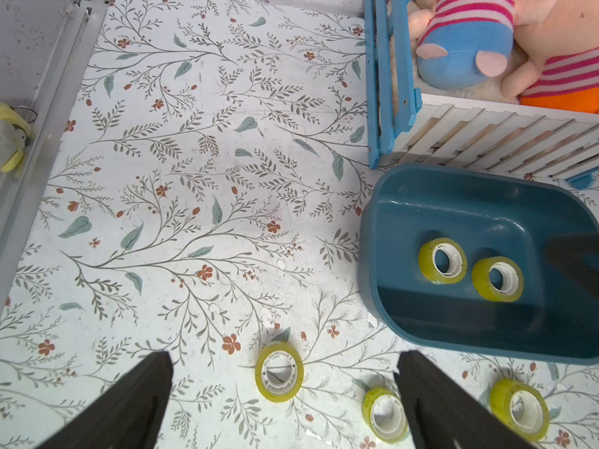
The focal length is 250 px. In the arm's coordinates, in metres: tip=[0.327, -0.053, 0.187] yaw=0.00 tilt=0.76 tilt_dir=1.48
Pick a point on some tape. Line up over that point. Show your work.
Tape: at (519, 409)
Going straight down, the gripper lands at: (277, 324)
Error right in the image ≈ 0.257 m
Error up in the image ≈ -0.082 m
Image right, in the arm's axes = (cos(yaw), sin(yaw)) = (cos(0.00), sin(0.00)) = (1.000, 0.000)
Image up, in the arm's axes = (-sin(yaw), cos(yaw)) = (0.000, 1.000)
Move = error right × image right + error up × image up = 0.257 × (1.000, 0.000) + (-0.082) × (0.000, 1.000) = (0.257, -0.082) m
Target = tip + move = (0.327, -0.053) + (0.257, -0.082) = (0.584, -0.135) m
Distance to move = √(0.257² + (-0.082)²) = 0.270 m
Already lined up (within 0.02 m)? 0.270 ≥ 0.02, so no
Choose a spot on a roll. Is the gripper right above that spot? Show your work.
Roll: at (442, 244)
Going straight down, the gripper lands at: (277, 324)
Error right in the image ≈ 0.187 m
Error up in the image ≈ 0.080 m
Image right, in the arm's axes = (cos(yaw), sin(yaw)) = (cos(0.00), sin(0.00)) = (1.000, 0.000)
Image up, in the arm's axes = (-sin(yaw), cos(yaw)) = (0.000, 1.000)
Move = error right × image right + error up × image up = 0.187 × (1.000, 0.000) + 0.080 × (0.000, 1.000) = (0.187, 0.080) m
Target = tip + move = (0.327, -0.053) + (0.187, 0.080) = (0.514, 0.027) m
Distance to move = √(0.187² + 0.080²) = 0.203 m
Lined up (within 0.02 m)? 0.203 ≥ 0.02, so no
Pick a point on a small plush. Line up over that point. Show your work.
Small plush: at (0, 125)
Going straight down, the gripper lands at: (277, 324)
Error right in the image ≈ -0.318 m
Error up in the image ≈ 0.202 m
Image right, in the arm's axes = (cos(yaw), sin(yaw)) = (cos(0.00), sin(0.00)) = (1.000, 0.000)
Image up, in the arm's axes = (-sin(yaw), cos(yaw)) = (0.000, 1.000)
Move = error right × image right + error up × image up = -0.318 × (1.000, 0.000) + 0.202 × (0.000, 1.000) = (-0.318, 0.202) m
Target = tip + move = (0.327, -0.053) + (-0.318, 0.202) = (0.009, 0.149) m
Distance to move = √((-0.318)² + 0.202²) = 0.377 m
Already lined up (within 0.02 m)? 0.377 ≥ 0.02, so no
